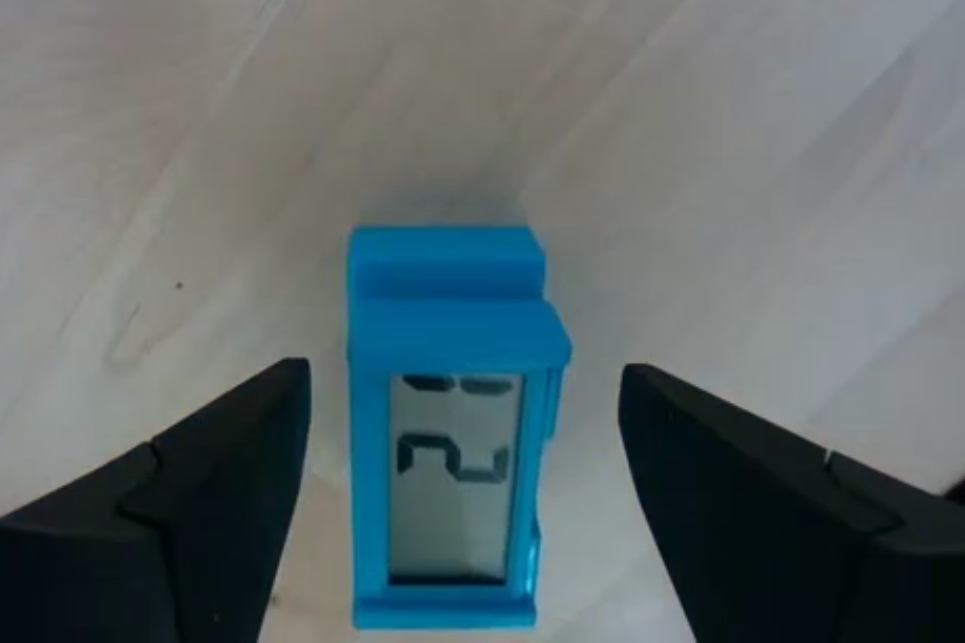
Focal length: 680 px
> how far is the blue block at (455, 427) away from the gripper tips
Reply in plain English.
roughly 0.3 inches
